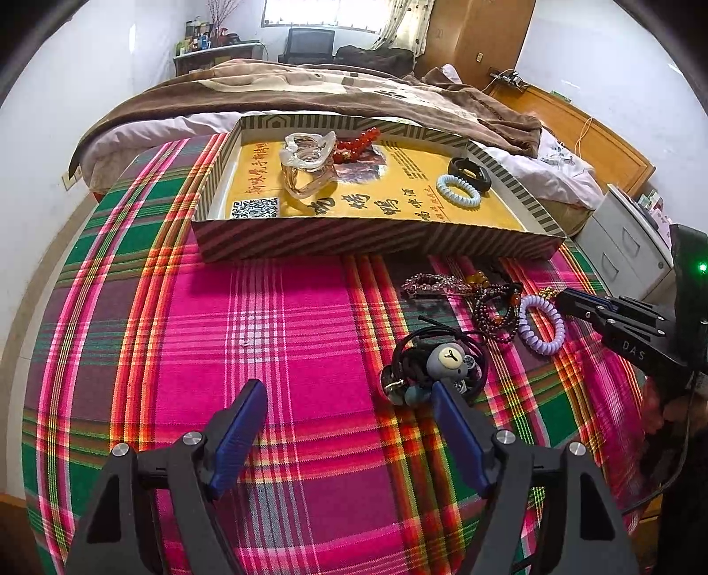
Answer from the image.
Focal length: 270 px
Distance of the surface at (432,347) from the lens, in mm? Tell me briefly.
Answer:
Seen from the camera, the surface at (432,347) lies at a depth of 132 mm.
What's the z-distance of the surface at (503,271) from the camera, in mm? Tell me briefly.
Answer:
Looking through the camera, the surface at (503,271) is about 206 mm away.
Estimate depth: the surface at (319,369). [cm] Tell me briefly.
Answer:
From where the picture was taken, the surface at (319,369) is about 13.5 cm away.
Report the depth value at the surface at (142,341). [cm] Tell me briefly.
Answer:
The camera is separated from the surface at (142,341) by 12.2 cm.
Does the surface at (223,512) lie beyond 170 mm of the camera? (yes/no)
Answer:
no
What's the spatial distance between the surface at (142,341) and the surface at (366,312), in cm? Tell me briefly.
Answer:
The distance of the surface at (142,341) from the surface at (366,312) is about 13.5 cm.
